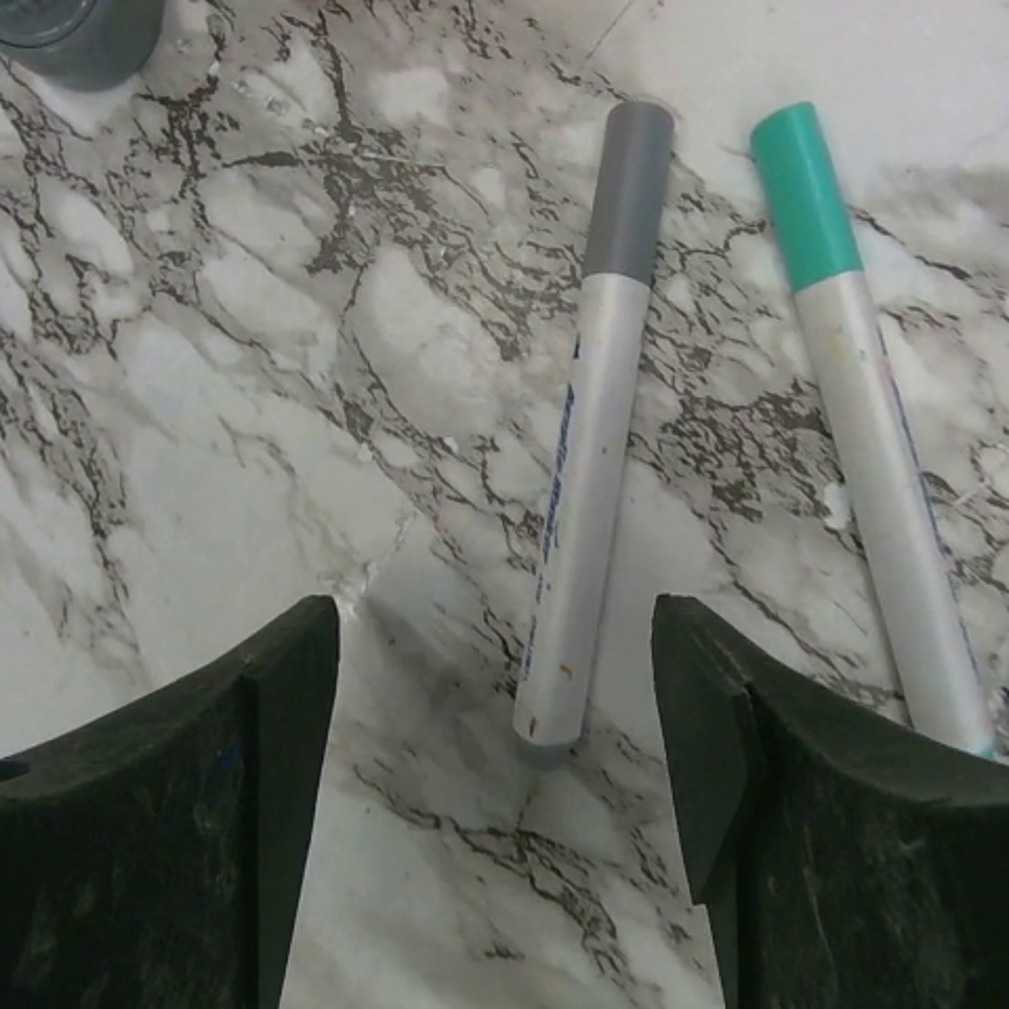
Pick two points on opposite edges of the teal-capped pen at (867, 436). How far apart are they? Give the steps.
True size ≈ 1.2 cm
Endpoints: (834, 446), (905, 427)
Size in the image = √((905 - 834)² + (446 - 427)²) = 73 px
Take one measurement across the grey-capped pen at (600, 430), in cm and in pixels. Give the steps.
True size ≈ 1.2 cm
Endpoints: (561, 424), (628, 435)
Size in the image = √((628 - 561)² + (435 - 424)²) = 68 px
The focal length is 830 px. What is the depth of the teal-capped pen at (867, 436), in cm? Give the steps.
Distance = focal length × true size / size in the image = 830 × 1.2 / 73 = 13.6 cm
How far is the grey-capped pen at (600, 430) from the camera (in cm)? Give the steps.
Distance = focal length × true size / size in the image = 830 × 1.2 / 68 = 14.6 cm
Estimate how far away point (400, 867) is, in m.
0.170
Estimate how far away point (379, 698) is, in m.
0.168
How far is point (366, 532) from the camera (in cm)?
16.6
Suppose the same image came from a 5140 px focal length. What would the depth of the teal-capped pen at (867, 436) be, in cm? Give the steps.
Distance = focal length × true size / size in the image = 5140 × 1.2 / 73 = 84.5 cm
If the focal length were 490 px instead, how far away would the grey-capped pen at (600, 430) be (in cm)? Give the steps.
Distance = focal length × true size / size in the image = 490 × 1.2 / 68 = 8.6 cm
